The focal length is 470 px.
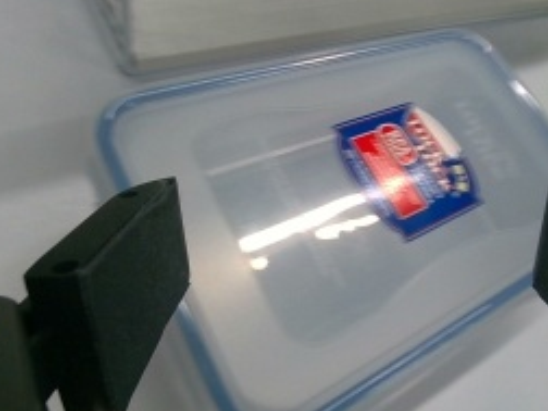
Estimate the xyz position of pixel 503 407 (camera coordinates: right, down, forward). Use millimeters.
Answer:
(110, 97, 211)

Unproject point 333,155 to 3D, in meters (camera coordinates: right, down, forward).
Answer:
(0.022, -0.018, 0.168)

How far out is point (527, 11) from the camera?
1.207ft

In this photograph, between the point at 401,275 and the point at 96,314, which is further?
the point at 401,275

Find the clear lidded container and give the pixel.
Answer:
[327, 214]

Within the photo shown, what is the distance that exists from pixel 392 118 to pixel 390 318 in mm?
81

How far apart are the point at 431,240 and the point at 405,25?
205 mm

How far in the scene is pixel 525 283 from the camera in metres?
0.167

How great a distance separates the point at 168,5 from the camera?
0.261 metres

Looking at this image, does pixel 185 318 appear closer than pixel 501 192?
Yes

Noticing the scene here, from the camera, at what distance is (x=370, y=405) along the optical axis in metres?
0.198

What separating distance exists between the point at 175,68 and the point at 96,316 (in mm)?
206

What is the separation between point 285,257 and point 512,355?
15.3 cm

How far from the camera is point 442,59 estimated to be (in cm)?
21.2

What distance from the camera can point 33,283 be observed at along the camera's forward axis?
0.071m

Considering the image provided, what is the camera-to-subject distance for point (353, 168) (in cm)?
16.8

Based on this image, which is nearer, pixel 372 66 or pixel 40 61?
pixel 372 66

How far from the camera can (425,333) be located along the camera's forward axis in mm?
147
